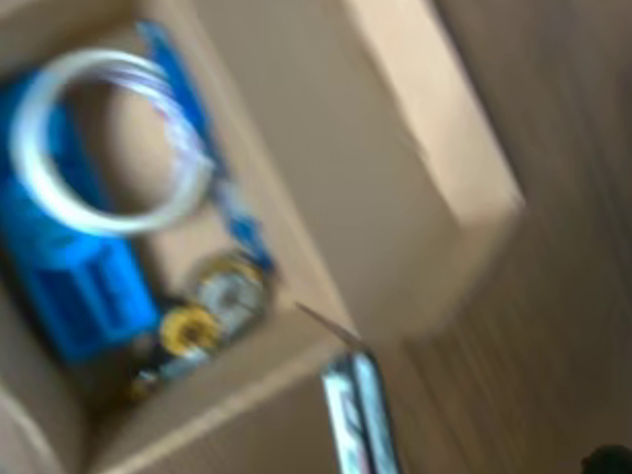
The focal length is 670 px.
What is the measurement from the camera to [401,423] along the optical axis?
16.02 inches

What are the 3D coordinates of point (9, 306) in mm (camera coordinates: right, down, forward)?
(-153, 35, 318)

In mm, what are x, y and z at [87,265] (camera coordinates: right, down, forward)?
(-118, 15, 333)

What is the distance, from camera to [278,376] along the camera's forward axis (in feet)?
0.930

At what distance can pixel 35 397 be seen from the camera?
0.286 meters

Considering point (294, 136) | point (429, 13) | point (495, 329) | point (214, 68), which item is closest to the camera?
point (214, 68)

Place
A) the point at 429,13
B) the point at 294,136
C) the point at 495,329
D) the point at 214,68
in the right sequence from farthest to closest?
the point at 495,329, the point at 429,13, the point at 294,136, the point at 214,68

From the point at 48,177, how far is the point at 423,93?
20.4cm

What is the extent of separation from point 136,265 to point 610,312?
0.297 m

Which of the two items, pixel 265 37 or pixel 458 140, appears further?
pixel 458 140

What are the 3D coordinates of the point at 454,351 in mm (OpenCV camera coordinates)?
(83, 70, 413)

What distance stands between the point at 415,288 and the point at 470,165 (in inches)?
3.86

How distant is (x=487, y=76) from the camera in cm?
41.0

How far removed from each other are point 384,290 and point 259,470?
14.9cm

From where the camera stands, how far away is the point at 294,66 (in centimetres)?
31.5

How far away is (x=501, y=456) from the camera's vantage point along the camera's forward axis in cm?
42.4

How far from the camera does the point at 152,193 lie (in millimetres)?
360

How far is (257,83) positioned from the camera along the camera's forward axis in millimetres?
290

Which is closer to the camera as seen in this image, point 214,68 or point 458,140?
point 214,68

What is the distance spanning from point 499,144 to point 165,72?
20.7 centimetres

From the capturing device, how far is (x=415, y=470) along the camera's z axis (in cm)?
41.1

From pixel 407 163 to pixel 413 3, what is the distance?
8.4 centimetres
